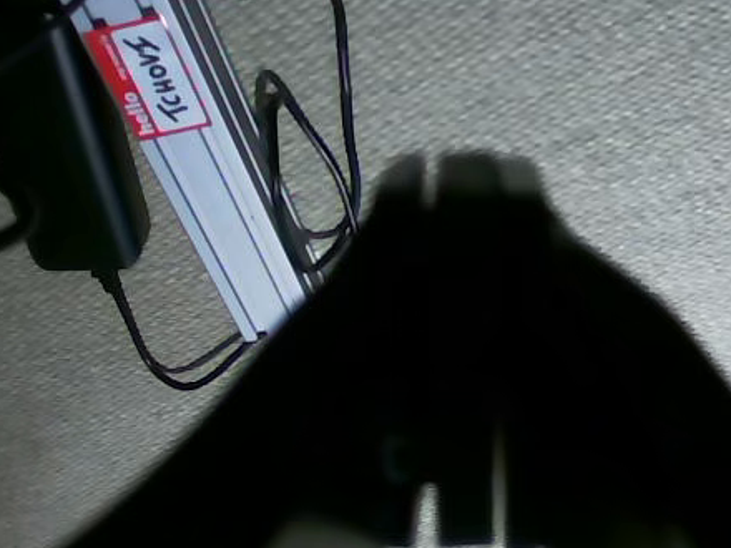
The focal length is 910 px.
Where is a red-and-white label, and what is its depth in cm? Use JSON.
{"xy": [145, 72], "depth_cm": 55.0}
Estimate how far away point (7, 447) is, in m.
0.937
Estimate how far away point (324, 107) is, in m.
0.651
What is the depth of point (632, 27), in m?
0.624
